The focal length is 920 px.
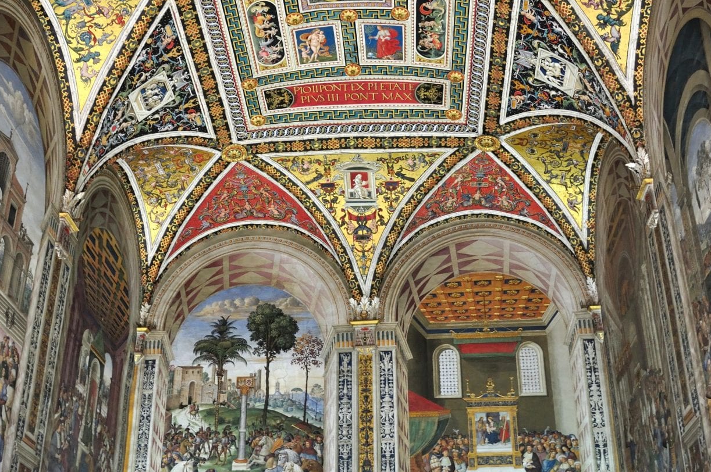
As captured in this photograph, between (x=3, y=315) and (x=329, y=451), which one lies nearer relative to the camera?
(x=3, y=315)

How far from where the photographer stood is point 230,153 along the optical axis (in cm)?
1640

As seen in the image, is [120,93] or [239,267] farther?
[239,267]

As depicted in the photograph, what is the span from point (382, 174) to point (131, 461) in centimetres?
689

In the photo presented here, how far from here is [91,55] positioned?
44.1 ft

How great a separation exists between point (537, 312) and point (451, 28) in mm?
7775

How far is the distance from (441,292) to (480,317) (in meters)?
0.98

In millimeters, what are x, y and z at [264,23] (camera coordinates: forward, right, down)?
(13813, -1362, -3177)

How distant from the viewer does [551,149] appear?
640 inches

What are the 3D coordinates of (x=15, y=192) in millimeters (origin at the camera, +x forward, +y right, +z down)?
(12178, -4510, -582)

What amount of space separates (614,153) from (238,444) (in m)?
8.47

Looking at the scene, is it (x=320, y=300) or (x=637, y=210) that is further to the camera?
(x=320, y=300)

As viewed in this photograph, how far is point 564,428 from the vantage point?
692 inches

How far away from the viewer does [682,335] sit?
11.3m

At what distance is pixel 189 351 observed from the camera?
59.4 feet

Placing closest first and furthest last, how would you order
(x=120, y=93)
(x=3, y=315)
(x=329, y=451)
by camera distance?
(x=3, y=315)
(x=120, y=93)
(x=329, y=451)

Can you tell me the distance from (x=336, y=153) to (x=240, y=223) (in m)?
2.68

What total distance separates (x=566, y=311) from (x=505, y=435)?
2659 mm

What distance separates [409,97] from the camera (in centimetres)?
1545

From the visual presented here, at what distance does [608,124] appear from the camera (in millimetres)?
13749

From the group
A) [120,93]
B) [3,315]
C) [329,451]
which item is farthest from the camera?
[329,451]

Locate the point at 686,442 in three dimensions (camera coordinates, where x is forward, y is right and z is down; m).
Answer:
(11.33, 4.04, 2.53)

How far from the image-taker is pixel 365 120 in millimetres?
15830
